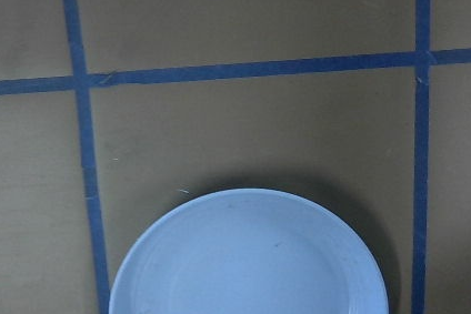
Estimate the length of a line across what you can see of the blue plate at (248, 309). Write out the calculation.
Real size ≈ 19.5 cm
Edge pixels: (111, 301), (386, 301)
Size in the image = 386 − 111 = 275 px
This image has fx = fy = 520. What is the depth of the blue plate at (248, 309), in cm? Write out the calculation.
Depth = focal length × real size ÷ size in the image = 520 × 19.5 ÷ 275 = 36.9 cm
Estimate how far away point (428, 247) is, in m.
0.38
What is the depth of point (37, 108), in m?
0.36
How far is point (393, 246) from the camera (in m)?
0.38
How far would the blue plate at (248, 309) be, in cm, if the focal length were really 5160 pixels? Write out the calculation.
Depth = focal length × real size ÷ size in the image = 5160 × 19.5 ÷ 275 = 365.9 cm
